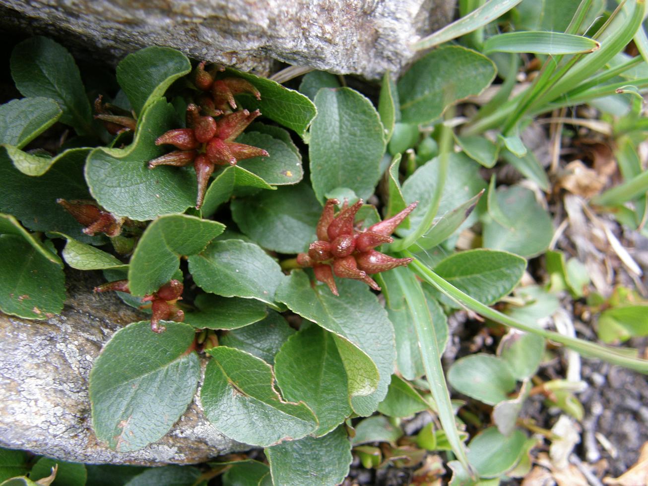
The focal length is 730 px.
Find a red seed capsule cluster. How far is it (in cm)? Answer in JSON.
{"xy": [211, 131], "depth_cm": 8.7}
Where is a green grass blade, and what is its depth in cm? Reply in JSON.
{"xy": [431, 359], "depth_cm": 9.0}
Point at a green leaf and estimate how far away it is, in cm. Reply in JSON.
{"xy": [349, 332], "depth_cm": 9.2}
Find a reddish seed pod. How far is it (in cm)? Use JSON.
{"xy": [379, 262], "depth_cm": 8.8}
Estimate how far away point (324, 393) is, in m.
0.092
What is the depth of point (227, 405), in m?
0.089
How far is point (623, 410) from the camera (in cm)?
12.3
